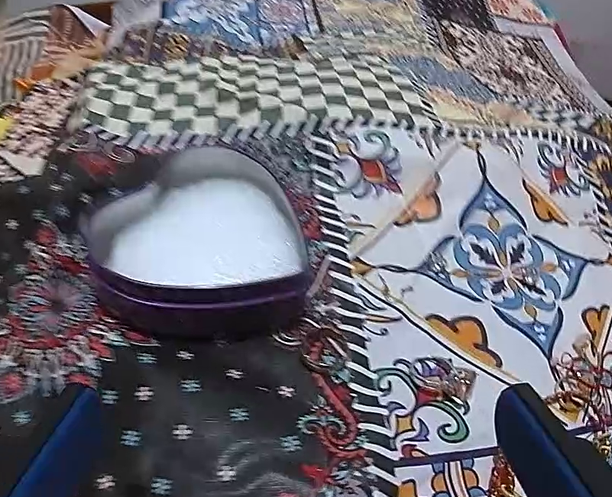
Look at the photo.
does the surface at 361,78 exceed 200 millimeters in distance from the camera yes
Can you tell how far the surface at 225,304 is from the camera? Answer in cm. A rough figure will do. 19 centimeters
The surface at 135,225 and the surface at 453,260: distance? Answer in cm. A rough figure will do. 17 centimeters
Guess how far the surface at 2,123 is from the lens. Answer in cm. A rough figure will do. 38 centimeters
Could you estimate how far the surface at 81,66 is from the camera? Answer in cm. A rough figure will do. 52 centimeters
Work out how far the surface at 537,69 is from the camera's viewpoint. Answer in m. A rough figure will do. 0.63 meters
